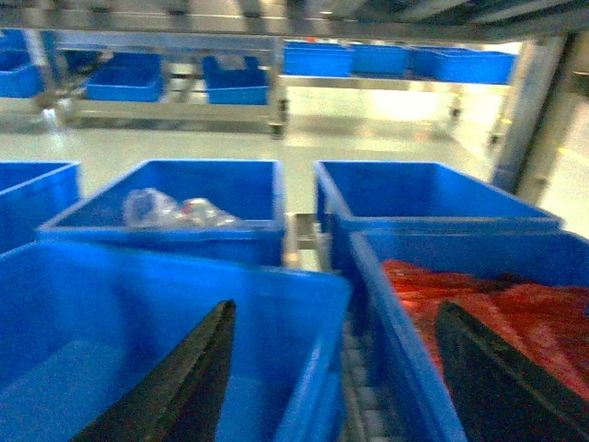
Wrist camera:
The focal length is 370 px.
- Which is the more distant of the surface at (x=156, y=422) and the surface at (x=297, y=405)?
[A] the surface at (x=156, y=422)
[B] the surface at (x=297, y=405)
- B
- Which is the more distant of the surface at (x=9, y=194) and the surface at (x=503, y=161)?
[A] the surface at (x=503, y=161)
[B] the surface at (x=9, y=194)
- A
- Which is the more distant of the surface at (x=410, y=352) and the surface at (x=515, y=380)?
[A] the surface at (x=410, y=352)
[B] the surface at (x=515, y=380)
- A
- What is the Euclidean distance between the surface at (x=410, y=352) and the surface at (x=156, y=422)?
[A] 28 centimeters
[B] 16 centimeters
- A
- Please tell me the depth of the surface at (x=322, y=179) as seen from the camera.
[A] 48 centimeters
[B] 80 centimeters
[C] 135 centimeters
[D] 228 centimeters
- B
